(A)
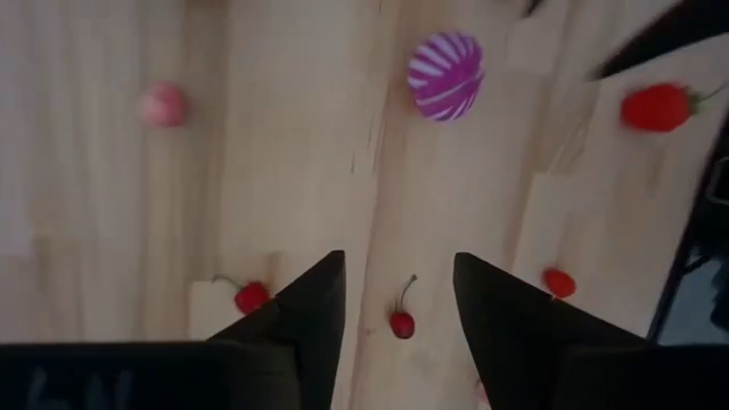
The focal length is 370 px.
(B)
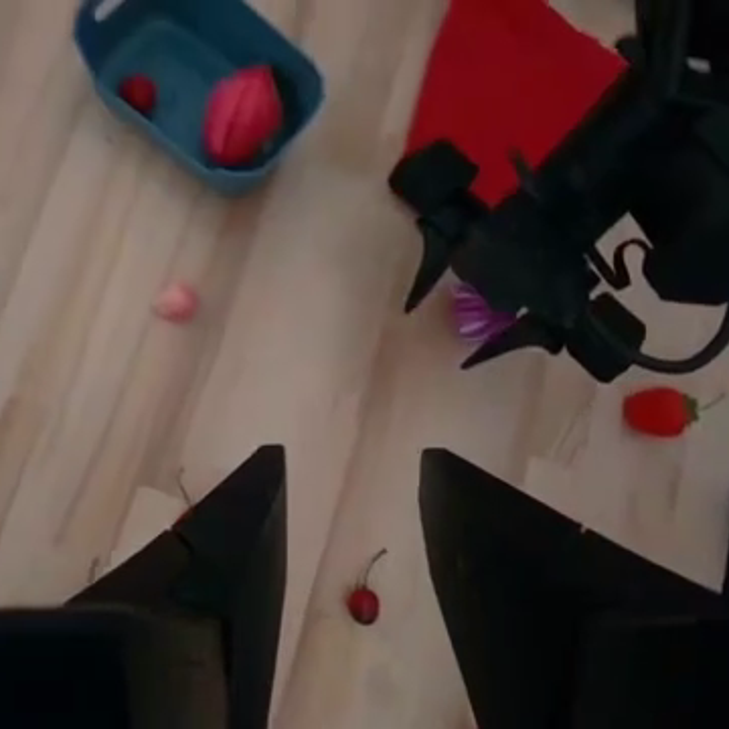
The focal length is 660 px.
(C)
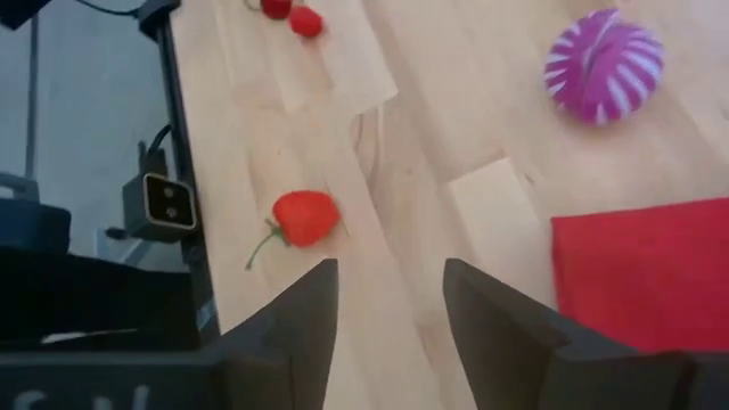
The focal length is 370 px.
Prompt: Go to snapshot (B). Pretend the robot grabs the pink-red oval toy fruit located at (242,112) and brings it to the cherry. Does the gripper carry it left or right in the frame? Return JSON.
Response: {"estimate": "right"}

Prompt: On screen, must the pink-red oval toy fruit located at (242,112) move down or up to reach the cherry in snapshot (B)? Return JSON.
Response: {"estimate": "down"}

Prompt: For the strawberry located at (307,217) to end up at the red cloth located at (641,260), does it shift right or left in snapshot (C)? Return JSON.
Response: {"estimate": "right"}

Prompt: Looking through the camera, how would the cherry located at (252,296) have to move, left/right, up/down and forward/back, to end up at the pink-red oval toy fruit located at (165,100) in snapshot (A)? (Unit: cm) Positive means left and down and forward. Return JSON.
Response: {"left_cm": 4.3, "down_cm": -13.6, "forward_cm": -4.2}

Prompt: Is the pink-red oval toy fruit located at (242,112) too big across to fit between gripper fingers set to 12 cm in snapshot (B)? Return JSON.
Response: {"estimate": false}

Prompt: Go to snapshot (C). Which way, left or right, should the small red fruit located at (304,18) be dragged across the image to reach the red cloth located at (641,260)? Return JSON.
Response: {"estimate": "right"}

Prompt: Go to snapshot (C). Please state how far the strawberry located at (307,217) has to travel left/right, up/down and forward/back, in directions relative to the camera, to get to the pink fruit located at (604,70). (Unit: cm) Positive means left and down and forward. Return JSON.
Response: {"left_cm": -15.7, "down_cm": -7.5, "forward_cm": -6.6}

